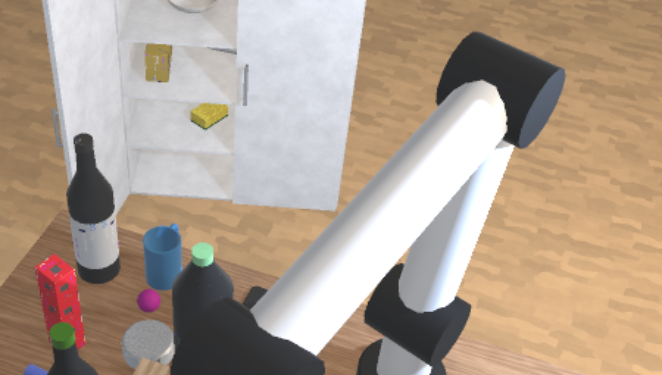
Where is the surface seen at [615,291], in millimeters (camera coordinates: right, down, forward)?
(815, 300, 2621)

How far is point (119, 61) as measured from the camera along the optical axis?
2381 millimetres

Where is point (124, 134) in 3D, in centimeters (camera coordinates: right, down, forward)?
(-60.4, -15.5, 255.2)

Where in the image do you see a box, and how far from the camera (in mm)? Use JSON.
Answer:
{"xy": [59, 296], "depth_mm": 1314}

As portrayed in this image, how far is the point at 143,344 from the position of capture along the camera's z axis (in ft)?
4.617

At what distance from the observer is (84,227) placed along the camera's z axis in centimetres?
143.6

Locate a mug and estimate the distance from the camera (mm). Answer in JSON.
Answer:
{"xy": [165, 262], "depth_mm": 1490}

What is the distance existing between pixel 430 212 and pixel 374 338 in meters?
0.554

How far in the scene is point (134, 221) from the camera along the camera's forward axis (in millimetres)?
2636

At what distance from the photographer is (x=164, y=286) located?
153.0 centimetres

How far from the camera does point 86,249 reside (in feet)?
4.832

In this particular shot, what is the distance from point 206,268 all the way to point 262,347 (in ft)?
1.162

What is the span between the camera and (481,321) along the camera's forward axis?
248.9cm

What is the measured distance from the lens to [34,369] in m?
1.362
